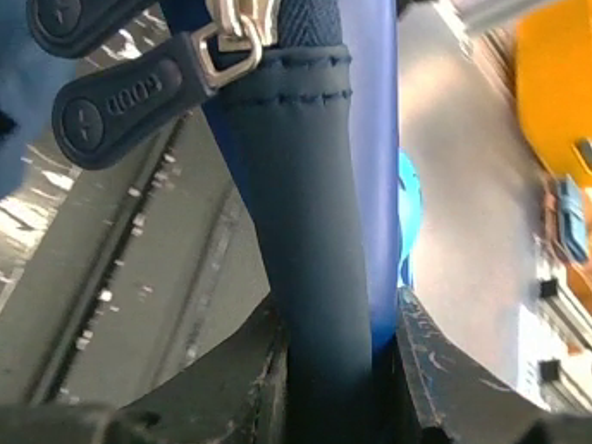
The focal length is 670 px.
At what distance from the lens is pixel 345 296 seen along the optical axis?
0.107m

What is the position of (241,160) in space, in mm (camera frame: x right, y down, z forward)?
(-8, -10, 107)

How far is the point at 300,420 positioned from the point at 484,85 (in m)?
0.786

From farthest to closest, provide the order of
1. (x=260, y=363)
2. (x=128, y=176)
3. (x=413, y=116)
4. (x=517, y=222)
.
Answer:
(x=517, y=222), (x=413, y=116), (x=128, y=176), (x=260, y=363)

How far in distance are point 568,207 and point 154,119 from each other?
2.718ft

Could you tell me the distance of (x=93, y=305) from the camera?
35.7cm

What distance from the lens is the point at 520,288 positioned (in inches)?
29.42

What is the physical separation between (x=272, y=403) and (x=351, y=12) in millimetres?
61

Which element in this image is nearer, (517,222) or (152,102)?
(152,102)

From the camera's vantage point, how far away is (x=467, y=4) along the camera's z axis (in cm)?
81.7

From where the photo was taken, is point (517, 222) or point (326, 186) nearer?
point (326, 186)

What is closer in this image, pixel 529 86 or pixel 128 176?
pixel 128 176

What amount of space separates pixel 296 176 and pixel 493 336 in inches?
23.99

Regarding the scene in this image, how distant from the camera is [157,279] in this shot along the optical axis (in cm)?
38.8

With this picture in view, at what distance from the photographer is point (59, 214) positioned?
1.171 feet

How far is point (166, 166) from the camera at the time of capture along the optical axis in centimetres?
41.7

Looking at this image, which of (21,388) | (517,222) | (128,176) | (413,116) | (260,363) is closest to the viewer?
(260,363)

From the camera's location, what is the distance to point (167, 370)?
37.6 cm

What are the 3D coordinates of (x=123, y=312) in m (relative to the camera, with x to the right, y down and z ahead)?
(-0.091, 0.048, 0.367)

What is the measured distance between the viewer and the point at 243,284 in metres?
0.434

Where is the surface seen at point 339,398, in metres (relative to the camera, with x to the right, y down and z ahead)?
(0.007, 0.029, 0.109)

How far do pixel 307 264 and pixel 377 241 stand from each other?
0.015 meters

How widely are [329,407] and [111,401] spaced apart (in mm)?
263
